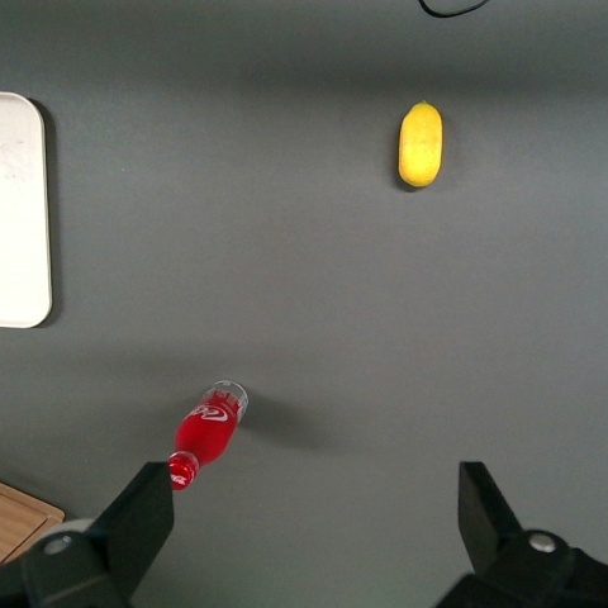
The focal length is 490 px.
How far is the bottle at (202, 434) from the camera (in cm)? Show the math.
Real span ≈ 5.1 cm
Opposite edges: (184, 419), (222, 450)
Span in the image = sqrt((222 - 184)^2 + (450 - 419)^2) = 49 px
Depth = focal length * real span / span in the image = 490 * 5.1 / 49 = 51.0 cm
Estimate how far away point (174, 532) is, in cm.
64.5
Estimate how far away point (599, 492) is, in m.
0.640
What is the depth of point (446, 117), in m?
0.557
